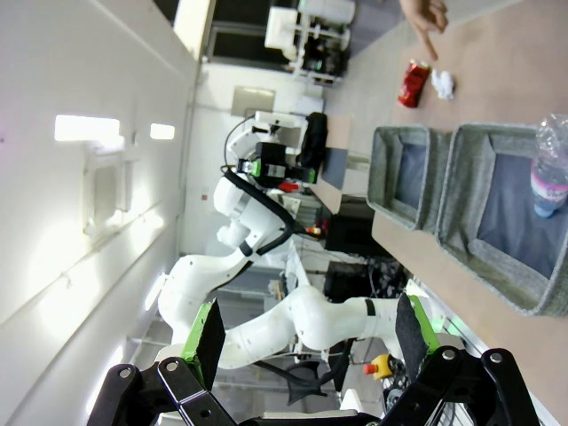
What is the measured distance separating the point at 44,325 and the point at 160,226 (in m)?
2.679

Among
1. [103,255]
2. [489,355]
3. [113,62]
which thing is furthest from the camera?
[103,255]

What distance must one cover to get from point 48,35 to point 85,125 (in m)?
0.842

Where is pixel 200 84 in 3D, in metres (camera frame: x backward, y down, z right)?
(-4.922, -2.269, -1.344)

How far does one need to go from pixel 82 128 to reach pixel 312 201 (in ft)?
6.168

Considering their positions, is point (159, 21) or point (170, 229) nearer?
point (159, 21)

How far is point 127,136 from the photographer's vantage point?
2954 millimetres

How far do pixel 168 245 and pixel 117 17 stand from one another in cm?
341.3

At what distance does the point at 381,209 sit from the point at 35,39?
6.914ft

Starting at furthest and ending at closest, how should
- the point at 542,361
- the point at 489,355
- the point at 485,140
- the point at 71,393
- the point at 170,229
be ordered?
1. the point at 170,229
2. the point at 71,393
3. the point at 485,140
4. the point at 542,361
5. the point at 489,355

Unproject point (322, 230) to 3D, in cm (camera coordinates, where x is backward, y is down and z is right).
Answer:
(-203.4, 4.7, 25.5)

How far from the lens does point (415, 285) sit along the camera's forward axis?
3.144 feet

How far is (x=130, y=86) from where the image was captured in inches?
110.83

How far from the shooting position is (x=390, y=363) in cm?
97.6

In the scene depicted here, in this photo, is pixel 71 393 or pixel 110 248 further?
pixel 110 248

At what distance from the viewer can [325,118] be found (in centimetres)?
222.2

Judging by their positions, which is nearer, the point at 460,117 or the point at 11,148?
the point at 460,117

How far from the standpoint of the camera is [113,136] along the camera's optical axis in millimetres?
2642

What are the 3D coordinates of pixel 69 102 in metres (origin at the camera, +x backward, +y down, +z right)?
(-1.872, -0.861, -1.518)

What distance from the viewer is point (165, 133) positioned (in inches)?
160.41

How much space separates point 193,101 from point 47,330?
424.4 cm

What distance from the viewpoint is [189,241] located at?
568.2cm

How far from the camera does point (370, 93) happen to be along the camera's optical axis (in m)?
3.375
